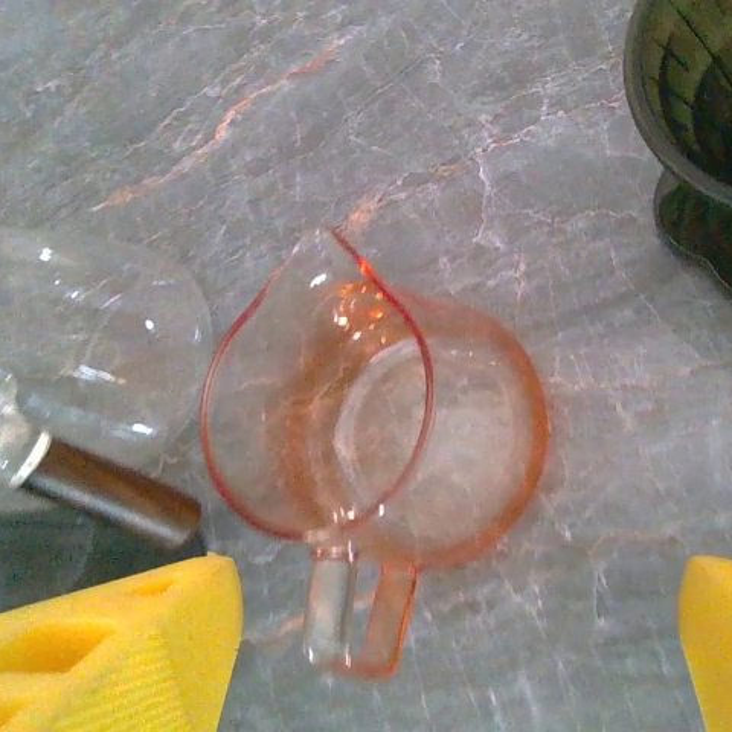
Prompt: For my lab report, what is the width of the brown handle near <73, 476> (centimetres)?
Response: 1.9 centimeters

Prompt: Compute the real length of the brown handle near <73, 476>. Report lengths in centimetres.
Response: 6.0 centimeters

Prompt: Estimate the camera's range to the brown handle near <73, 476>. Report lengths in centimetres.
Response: 20.4 centimeters

